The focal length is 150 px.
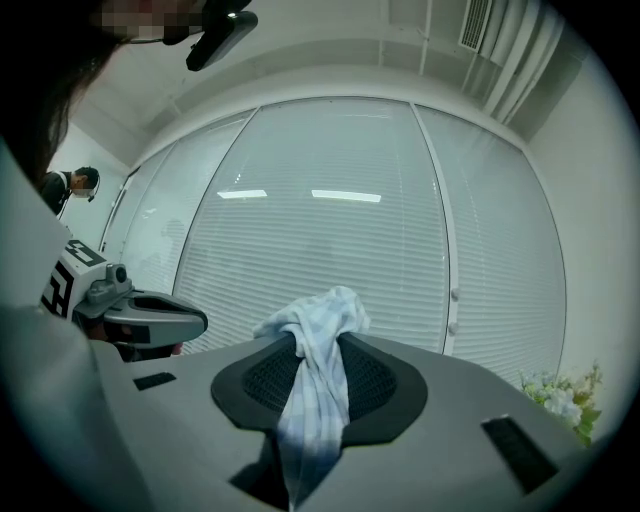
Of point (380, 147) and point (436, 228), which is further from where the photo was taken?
point (380, 147)

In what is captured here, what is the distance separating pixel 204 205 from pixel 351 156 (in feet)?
2.39

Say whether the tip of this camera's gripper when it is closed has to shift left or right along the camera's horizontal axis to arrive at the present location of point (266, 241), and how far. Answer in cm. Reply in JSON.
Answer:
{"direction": "left", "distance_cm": 19.0}

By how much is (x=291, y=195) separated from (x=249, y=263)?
30.3cm

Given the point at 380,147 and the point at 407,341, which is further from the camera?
the point at 380,147

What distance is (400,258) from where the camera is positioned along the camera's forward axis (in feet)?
1.46

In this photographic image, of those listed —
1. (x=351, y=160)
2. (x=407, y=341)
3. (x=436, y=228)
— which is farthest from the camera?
(x=351, y=160)

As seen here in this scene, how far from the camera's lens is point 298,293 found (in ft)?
1.53

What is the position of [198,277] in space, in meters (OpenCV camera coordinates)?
(-0.514, 0.093, 0.527)

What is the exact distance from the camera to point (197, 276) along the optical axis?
0.53 metres

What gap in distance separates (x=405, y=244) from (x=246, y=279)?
0.55m

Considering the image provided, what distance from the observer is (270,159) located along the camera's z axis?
2.070 ft

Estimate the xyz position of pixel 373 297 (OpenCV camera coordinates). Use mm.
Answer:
(158, 127, 431)

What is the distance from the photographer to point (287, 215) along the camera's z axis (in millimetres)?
540

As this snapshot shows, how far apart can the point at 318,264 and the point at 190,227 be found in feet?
2.15

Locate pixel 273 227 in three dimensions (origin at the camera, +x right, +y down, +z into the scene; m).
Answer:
(-0.175, -0.102, 0.534)

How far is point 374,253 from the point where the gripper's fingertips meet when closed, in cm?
40.2

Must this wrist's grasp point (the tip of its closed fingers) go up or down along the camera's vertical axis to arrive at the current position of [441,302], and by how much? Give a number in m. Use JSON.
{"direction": "down", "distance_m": 0.094}

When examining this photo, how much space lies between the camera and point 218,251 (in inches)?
21.34

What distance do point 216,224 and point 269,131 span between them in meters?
0.62

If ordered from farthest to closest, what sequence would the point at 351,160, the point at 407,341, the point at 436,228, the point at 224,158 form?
the point at 224,158
the point at 351,160
the point at 436,228
the point at 407,341

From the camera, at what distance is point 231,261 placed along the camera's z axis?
0.52 meters

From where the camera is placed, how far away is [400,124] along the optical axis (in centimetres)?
60.1

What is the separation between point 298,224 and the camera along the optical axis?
524 mm

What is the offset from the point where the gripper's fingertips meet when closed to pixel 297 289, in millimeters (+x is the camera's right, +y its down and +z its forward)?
(-68, 56, 363)

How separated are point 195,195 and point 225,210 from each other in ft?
0.94
